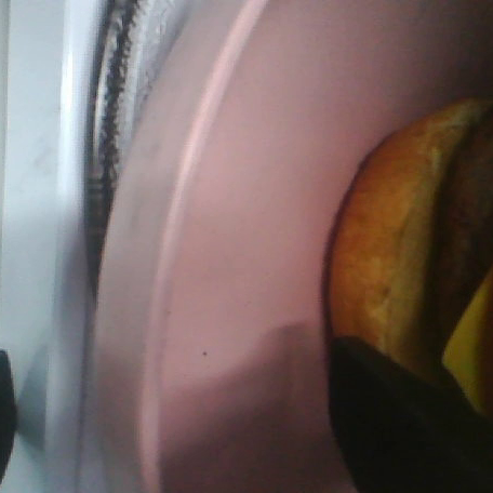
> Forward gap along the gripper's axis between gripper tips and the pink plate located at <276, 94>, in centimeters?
2.3 cm
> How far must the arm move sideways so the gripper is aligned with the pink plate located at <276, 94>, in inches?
right by 1.0 in
